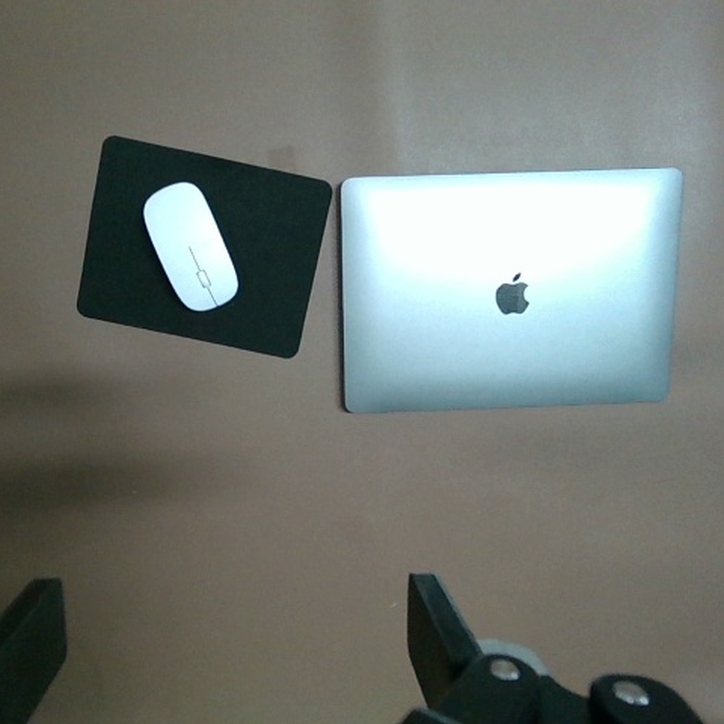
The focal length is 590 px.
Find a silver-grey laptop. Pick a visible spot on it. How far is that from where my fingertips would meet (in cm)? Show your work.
Where the fingertips would meet: pixel (239, 589), depth ≈ 16.4 cm
Silver-grey laptop: pixel (501, 290), depth ≈ 52.5 cm
Forward = object depth - fingertip depth = 52.5 - 16.4 = 36.1 cm
Right of the fingertips ≈ 21.3 cm
Down from the fingertips ≈ -13.3 cm
Total distance = sqrt(forward^2 + right^2 + down^2) = sqrt(36.1^2 + 21.3^2 + (-13.3)^2) = 44.0 cm
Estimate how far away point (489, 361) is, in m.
0.536
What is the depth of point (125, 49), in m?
0.497
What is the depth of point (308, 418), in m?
0.550
